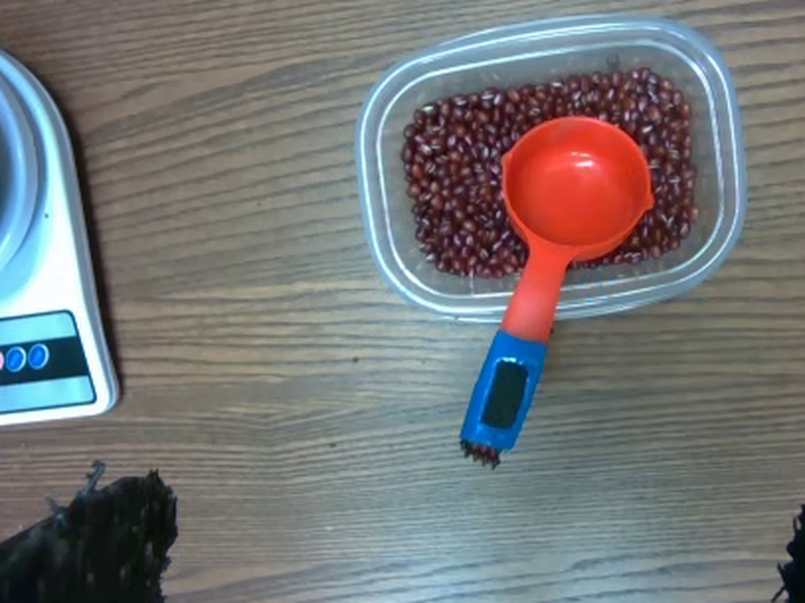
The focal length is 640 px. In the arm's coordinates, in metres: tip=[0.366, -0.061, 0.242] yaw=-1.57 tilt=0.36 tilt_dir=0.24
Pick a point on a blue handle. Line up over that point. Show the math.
Blue handle: at (503, 396)
Spot straight below the gripper: (530, 331)
Error right in the picture ≈ -0.010 m
Error up in the picture ≈ -0.025 m
Picture right, in the arm's axes = (cos(yaw), sin(yaw)) = (cos(-1.57), sin(-1.57)) = (0.001, -1.000)
Picture up, in the arm's axes = (-sin(yaw), cos(yaw)) = (1.000, 0.001)
Move = error right · picture right + error up · picture up = -0.010 · (0.001, -1.000) + (-0.025) · (1.000, 0.001) = (-0.025, 0.010) m
Goal = tip + move = (0.366, -0.061) + (-0.025, 0.010) = (0.341, -0.051) m
Distance to move = √((-0.025)² + 0.010²) = 0.027 m
Lined up to begin with (within 0.02 m)? 0.027 ≥ 0.02, so no
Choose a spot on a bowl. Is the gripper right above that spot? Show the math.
Bowl: at (521, 54)
Spot straight below the gripper: (530, 331)
Error right in the picture ≈ -0.006 m
Error up in the picture ≈ 0.115 m
Picture right, in the arm's axes = (cos(yaw), sin(yaw)) = (cos(-1.57), sin(-1.57)) = (0.001, -1.000)
Picture up, in the arm's axes = (-sin(yaw), cos(yaw)) = (1.000, 0.001)
Move = error right · picture right + error up · picture up = -0.006 · (0.001, -1.000) + 0.115 · (1.000, 0.001) = (0.115, 0.006) m
Goal = tip + move = (0.366, -0.061) + (0.115, 0.006) = (0.481, -0.055) m
Distance to move = √(0.115² + 0.006²) = 0.115 m
Lined up (within 0.02 m)? 0.115 ≥ 0.02, so no
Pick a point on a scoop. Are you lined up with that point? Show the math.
Scoop: at (578, 172)
Spot straight below the gripper: (530, 331)
Error right in the picture ≈ 0.019 m
Error up in the picture ≈ 0.066 m
Picture right, in the arm's axes = (cos(yaw), sin(yaw)) = (cos(-1.57), sin(-1.57)) = (0.001, -1.000)
Picture up, in the arm's axes = (-sin(yaw), cos(yaw)) = (1.000, 0.001)
Move = error right · picture right + error up · picture up = 0.019 · (0.001, -1.000) + 0.066 · (1.000, 0.001) = (0.066, -0.019) m
Goal = tip + move = (0.366, -0.061) + (0.066, -0.019) = (0.432, -0.080) m
Distance to move = √(0.066² + (-0.019)²) = 0.069 m
Lined up (within 0.02 m)? 0.069 ≥ 0.02, so no
